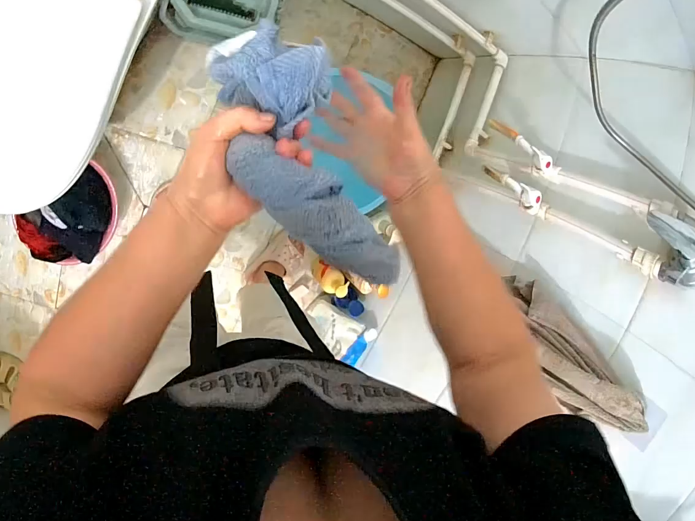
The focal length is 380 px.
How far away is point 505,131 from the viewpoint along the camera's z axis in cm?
64.2

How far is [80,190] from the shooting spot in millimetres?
722

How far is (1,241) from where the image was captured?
2.405ft

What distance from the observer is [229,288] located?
110.9 cm

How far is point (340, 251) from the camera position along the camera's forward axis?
0.926ft

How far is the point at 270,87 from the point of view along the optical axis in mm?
234

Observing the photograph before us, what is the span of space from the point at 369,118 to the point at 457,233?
0.142m

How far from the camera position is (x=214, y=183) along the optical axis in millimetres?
251

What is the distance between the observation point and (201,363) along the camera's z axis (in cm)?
35.5

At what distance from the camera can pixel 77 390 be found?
178 mm

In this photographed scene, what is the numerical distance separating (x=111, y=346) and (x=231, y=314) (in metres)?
0.960

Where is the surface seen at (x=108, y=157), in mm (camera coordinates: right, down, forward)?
(-621, -276, 825)

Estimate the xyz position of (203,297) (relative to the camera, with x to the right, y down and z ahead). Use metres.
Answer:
(-0.182, 0.048, 0.455)

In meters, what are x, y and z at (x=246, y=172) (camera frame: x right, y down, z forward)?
(-0.066, -0.058, 0.238)
